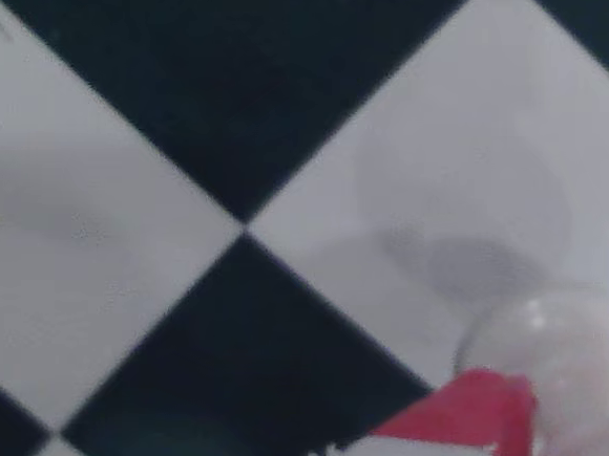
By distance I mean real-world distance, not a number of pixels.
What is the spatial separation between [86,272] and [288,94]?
3.1 centimetres

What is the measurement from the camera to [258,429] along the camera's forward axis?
14.3 centimetres

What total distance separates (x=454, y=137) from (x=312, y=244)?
0.019 meters

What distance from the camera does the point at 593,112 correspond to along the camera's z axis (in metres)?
0.122

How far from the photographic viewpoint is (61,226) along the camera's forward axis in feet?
0.444

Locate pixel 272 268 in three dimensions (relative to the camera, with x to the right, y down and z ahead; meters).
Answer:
(-0.003, 0.004, 0.134)

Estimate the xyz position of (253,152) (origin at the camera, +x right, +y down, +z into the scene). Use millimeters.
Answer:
(-5, -7, 129)

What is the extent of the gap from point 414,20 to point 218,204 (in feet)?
0.091

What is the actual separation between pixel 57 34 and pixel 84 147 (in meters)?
0.012

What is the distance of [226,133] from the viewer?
128 millimetres

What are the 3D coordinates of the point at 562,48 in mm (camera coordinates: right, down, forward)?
(24, -17, 120)

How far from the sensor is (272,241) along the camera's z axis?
13.2 cm

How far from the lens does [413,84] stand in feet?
0.405

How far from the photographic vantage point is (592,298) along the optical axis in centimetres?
12.3

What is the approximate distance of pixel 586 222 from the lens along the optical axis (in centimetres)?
12.7

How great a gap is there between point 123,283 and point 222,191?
0.053 feet

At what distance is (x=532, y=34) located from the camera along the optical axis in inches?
4.71
